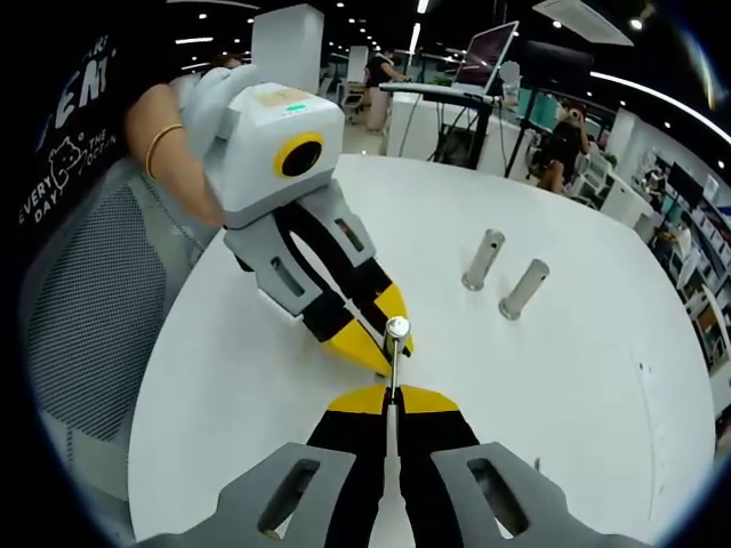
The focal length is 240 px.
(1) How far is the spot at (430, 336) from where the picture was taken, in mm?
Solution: 197 mm or so.
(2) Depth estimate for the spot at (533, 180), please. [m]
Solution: That's 1.886 m.
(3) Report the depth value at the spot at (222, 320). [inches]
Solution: About 7.2 in.
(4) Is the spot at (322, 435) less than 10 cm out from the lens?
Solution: Yes
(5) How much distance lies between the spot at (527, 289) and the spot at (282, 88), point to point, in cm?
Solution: Around 23.3 cm, point to point.
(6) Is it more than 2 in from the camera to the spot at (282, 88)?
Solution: Yes
